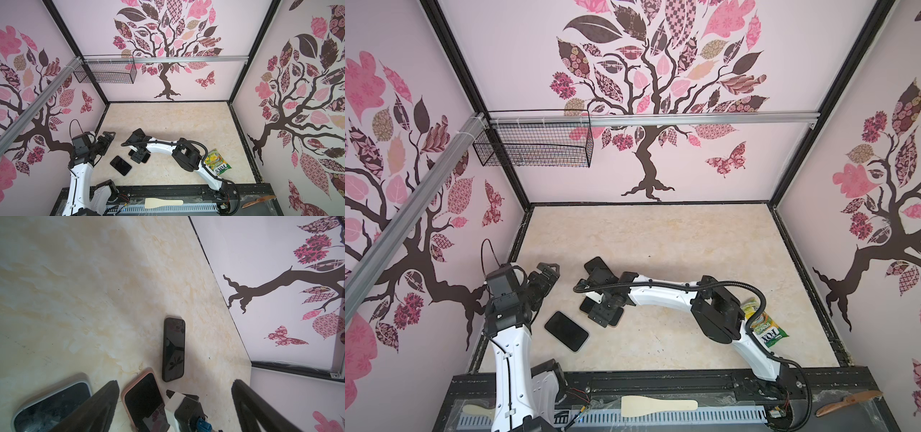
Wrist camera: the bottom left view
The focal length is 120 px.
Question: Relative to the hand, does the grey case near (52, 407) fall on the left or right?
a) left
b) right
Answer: a

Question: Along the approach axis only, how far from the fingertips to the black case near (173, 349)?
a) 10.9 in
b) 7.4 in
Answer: b

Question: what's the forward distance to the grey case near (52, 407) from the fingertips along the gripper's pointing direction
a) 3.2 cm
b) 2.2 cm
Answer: a

